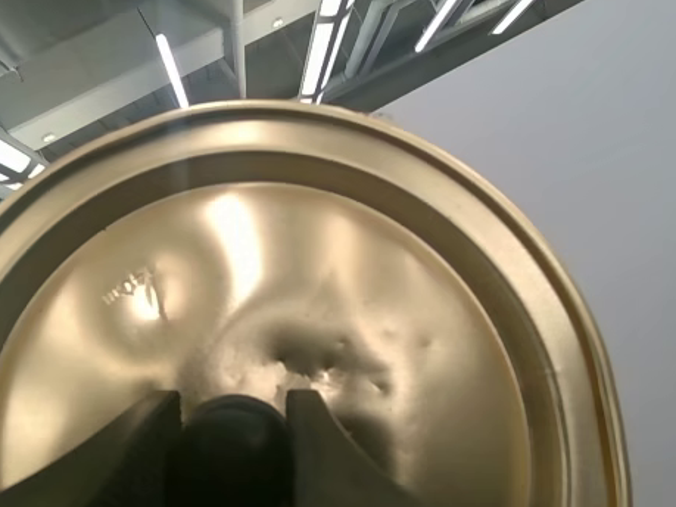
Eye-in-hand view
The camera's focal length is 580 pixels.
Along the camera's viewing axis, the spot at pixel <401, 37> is 386.5 cm out.
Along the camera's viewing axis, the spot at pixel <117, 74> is 291.9 cm out.
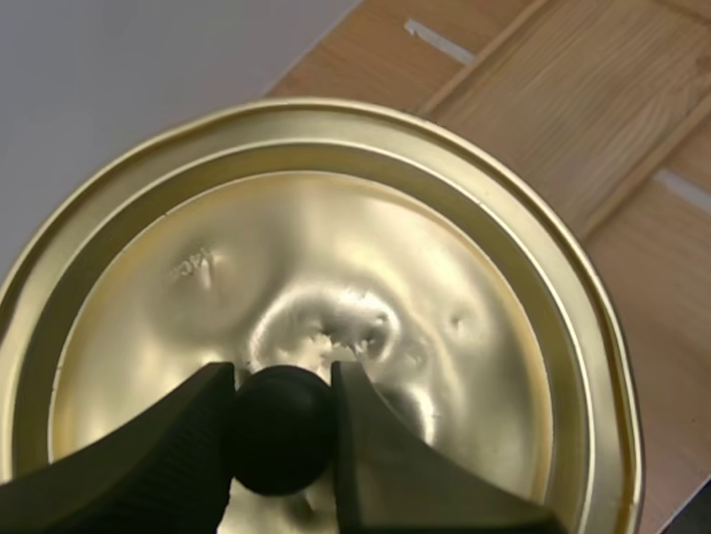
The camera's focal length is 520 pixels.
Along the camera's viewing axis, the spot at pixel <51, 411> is 14.3 cm out.
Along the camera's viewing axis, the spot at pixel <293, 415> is 11.5 cm out.
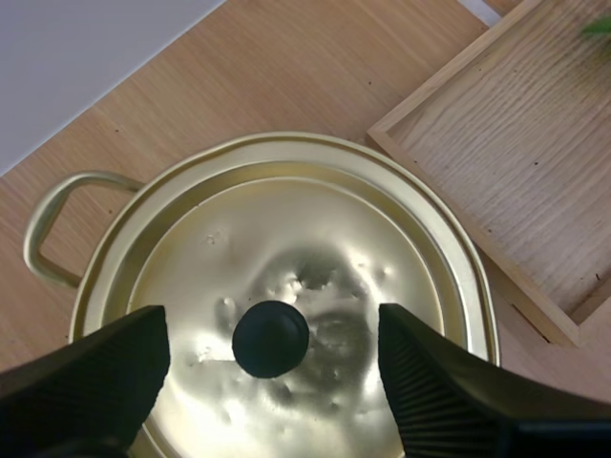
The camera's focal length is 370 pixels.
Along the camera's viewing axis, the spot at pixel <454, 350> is 8.1 cm out.
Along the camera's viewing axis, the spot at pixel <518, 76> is 23.1 cm out.
